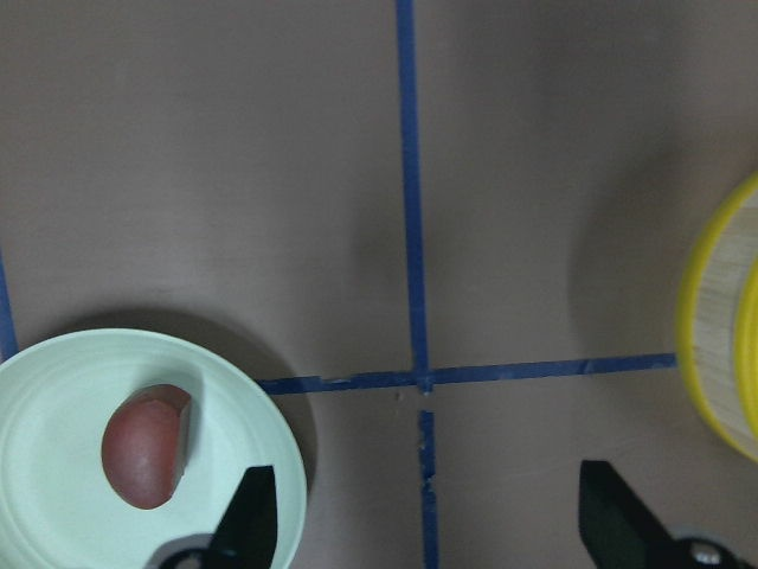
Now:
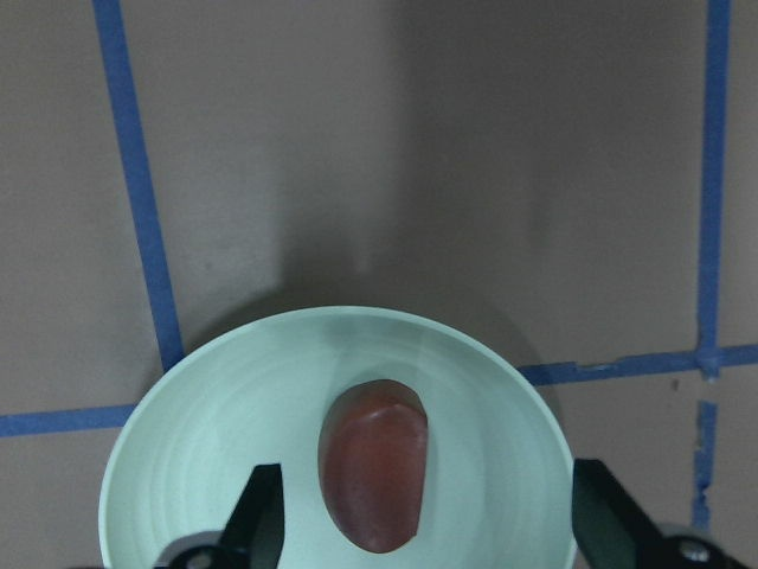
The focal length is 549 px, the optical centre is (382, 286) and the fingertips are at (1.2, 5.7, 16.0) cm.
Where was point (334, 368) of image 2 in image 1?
[132, 374]
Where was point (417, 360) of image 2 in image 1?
[194, 372]
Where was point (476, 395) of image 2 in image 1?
[236, 399]
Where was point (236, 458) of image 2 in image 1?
[57, 440]
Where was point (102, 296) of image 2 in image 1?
out of view
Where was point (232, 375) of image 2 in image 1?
[52, 375]
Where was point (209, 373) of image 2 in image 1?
[30, 373]
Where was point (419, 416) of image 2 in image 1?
[173, 410]
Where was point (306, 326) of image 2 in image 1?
[102, 342]
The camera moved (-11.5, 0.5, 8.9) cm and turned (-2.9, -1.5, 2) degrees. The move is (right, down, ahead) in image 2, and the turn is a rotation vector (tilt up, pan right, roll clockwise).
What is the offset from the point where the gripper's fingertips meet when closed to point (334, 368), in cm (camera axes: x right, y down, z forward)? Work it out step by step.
Same point in image 1: (132, 374)
Lens distortion: small
Corrected for the turn = (132, 374) rotated by (2.9, 1.5, -2) degrees = (154, 353)
Parallax in x = 154 - 334 = -180 px
Pixels from centre = 154 - 382 = -228 px
Depth = (focal length * move right - pixels from centre * move ahead) / parallax = (549 * (-11.5) - (-228) * 8.9) / (-180) = (-6313.5 - (-2029.2)) / (-180) = -4284.3 / (-180) = 23.8 cm
Right of the camera = (x - centre x) * depth / focal length = (334 - 382) * 23.8 / 549 = -2.1 cm
Down from the camera = (y - centre y) * depth / focal length = (368 - 286) * 23.8 / 549 = 3.6 cm
Offset = (right, down, depth) - fingertips = (-2.1, 3.6, 23.8) - (1.2, 5.7, 16.0) = (-3.3, -2.1, 7.8) cm
Between the fingers? no
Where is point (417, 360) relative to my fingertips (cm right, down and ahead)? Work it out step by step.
Same point in image 1: (194, 372)
Lens distortion: small
Corrected for the turn = (194, 372) rotated by (2.9, 1.5, -2) degrees = (214, 349)
Parallax in x = 214 - 417 = -203 px
Pixels from centre = 214 - 382 = -168 px
Depth = (focal length * move right - pixels from centre * move ahead) / parallax = (549 * (-11.5) - (-168) * 8.9) / (-203) = (-6313.5 - (-1495.2)) / (-203) = -4818.3 / (-203) = 23.7 cm
Right of the camera = (x - centre x) * depth / focal length = (417 - 382) * 23.7 / 549 = 1.5 cm
Down from the camera = (y - centre y) * depth / focal length = (360 - 286) * 23.7 / 549 = 3.2 cm
Offset = (right, down, depth) - fingertips = (1.5, 3.2, 23.7) - (1.2, 5.7, 16.0) = (0.3, -2.5, 7.7) cm
Between the fingers? no
